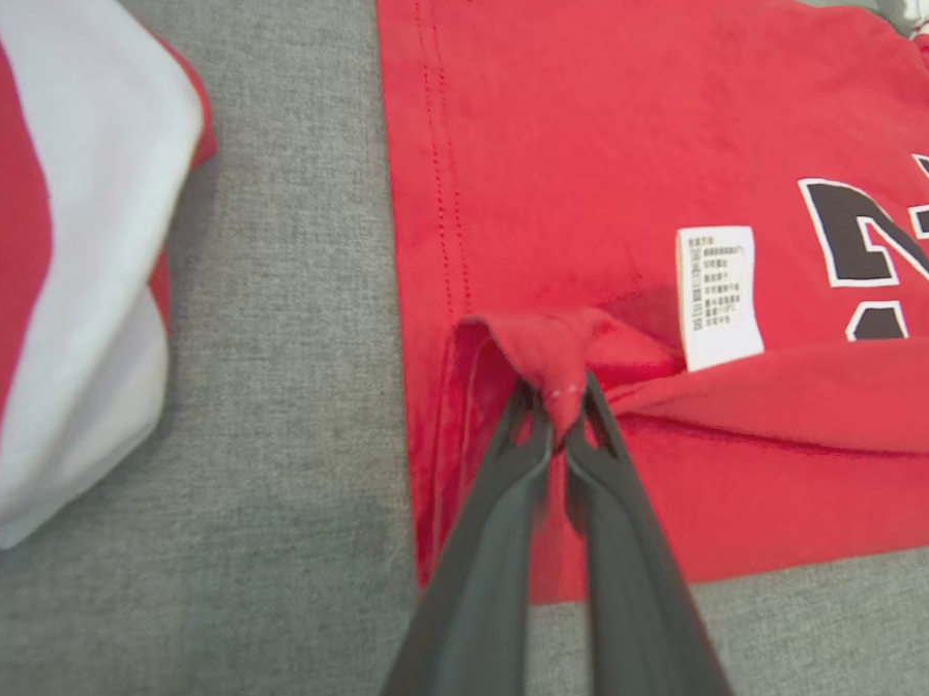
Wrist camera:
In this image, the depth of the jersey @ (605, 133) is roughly 6 inches.
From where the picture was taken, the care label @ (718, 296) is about 5 inches away.
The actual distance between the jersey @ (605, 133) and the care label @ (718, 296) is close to 3 inches.
